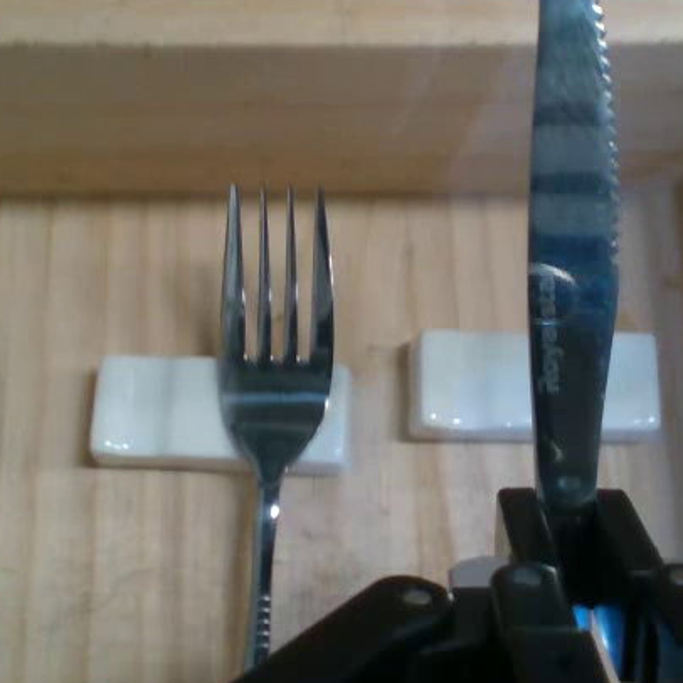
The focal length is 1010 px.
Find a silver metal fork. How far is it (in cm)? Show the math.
Location: (273, 391)
Endpoints: (225, 426), (317, 430)
Size in pixels = √((317 − 225)² + (430 − 426)²) = 92 px
Actual size ≈ 2.7 cm
Depth = focal length × actual size / size in pixels = 1010 × 2.7 / 92 = 29.6 cm
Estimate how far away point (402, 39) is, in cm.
24.1
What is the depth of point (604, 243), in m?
0.169
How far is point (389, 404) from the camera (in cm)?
31.6
